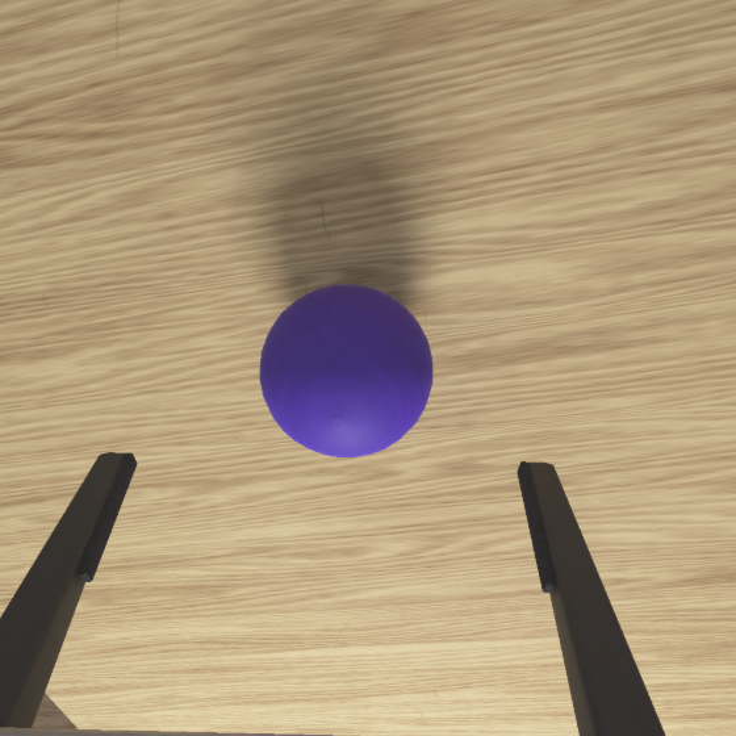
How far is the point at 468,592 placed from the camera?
322 mm

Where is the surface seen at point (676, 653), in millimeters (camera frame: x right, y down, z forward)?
(199, 185, 342)

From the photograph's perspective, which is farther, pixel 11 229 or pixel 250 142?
pixel 11 229

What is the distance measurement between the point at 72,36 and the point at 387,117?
111mm

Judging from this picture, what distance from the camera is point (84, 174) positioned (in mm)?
206

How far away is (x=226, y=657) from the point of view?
375 mm

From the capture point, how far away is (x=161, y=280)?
227 mm

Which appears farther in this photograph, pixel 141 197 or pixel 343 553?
pixel 343 553

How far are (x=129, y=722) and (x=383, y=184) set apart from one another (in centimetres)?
47.2

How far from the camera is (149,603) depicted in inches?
13.69

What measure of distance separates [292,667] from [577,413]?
0.903 ft

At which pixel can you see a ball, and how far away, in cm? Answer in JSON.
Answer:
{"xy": [346, 371], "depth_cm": 17.3}

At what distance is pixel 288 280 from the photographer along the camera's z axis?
22.4 centimetres

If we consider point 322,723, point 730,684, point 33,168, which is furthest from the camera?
point 322,723

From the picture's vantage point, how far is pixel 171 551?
31.9 centimetres

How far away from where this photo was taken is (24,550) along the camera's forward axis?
327 millimetres

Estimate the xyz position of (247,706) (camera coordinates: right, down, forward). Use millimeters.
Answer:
(-93, 261, 408)

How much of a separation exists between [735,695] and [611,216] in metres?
0.361
